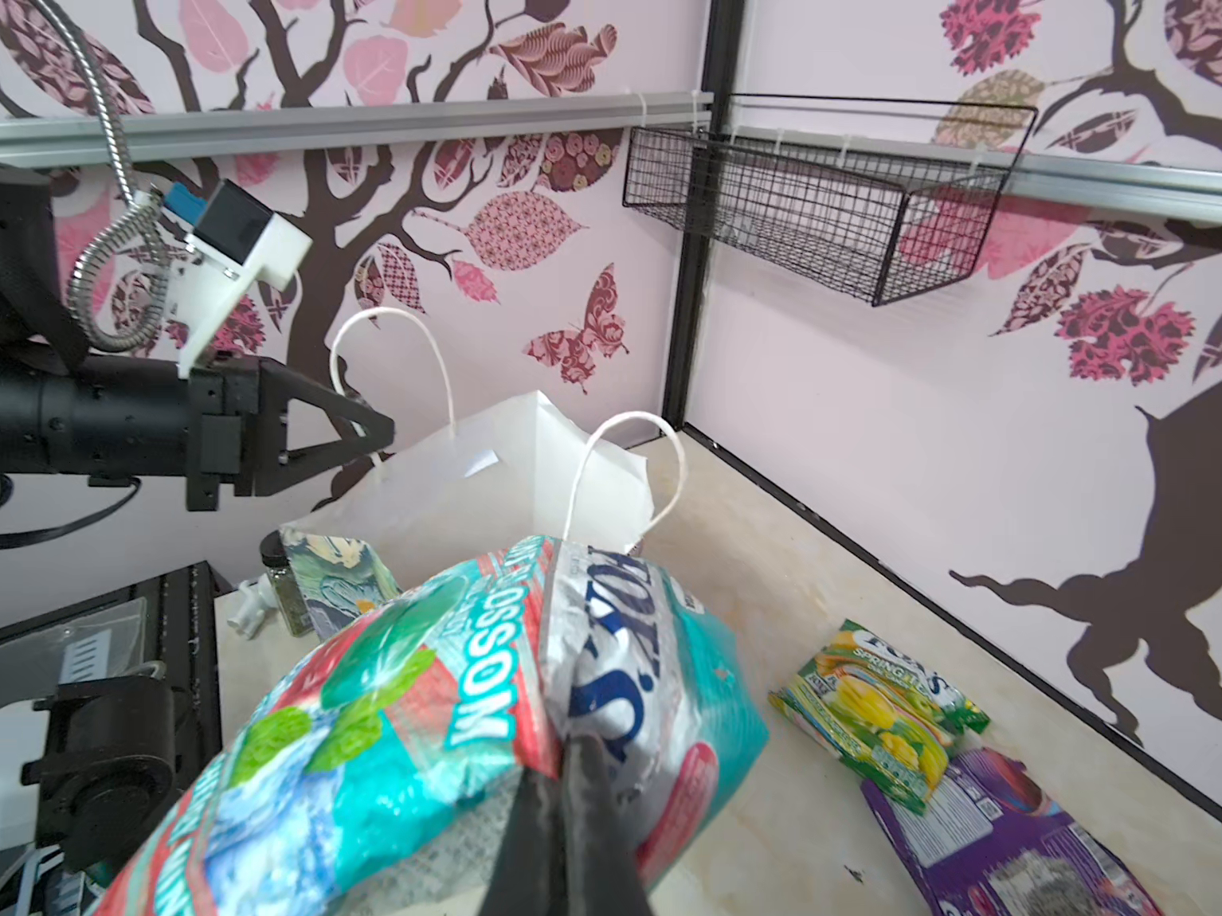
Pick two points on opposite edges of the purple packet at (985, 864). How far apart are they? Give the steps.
Real size ~ 12.9 cm
Edge pixels: (926, 898), (1071, 817)
Apparent size = sqrt((1071 - 926)**2 + (898 - 817)**2) = 166 px
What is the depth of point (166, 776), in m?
0.350
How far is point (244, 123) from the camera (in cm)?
47.3
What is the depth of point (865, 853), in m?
0.419
